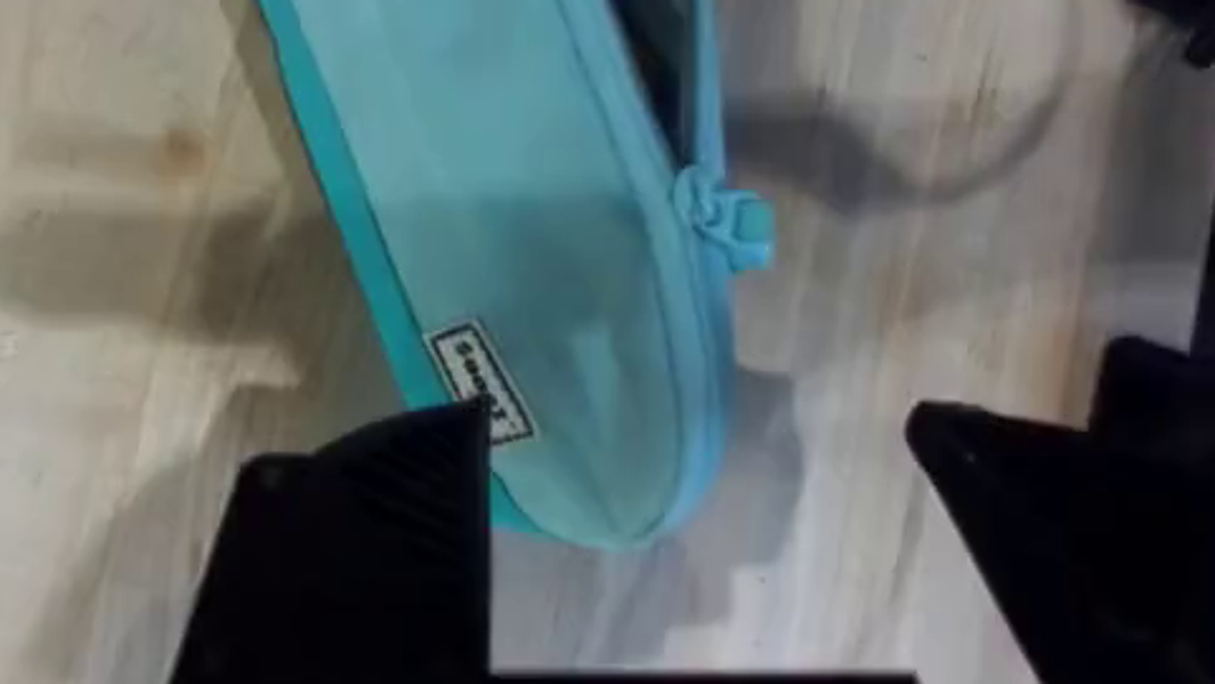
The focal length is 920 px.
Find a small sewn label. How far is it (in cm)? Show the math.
Pixel: (460, 344)
Edges: (450, 330), (512, 440)
Size in pixels = sqrt((512 - 450)^2 + (440 - 330)^2) = 126 px
Actual size: about 3.2 cm
Depth = focal length * actual size / size in pixels = 920 * 3.2 / 126 = 23.4 cm
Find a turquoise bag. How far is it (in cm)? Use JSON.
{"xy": [549, 230], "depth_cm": 20.0}
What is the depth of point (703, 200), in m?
0.186
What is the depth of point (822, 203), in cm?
30.6
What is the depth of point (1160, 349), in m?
0.334
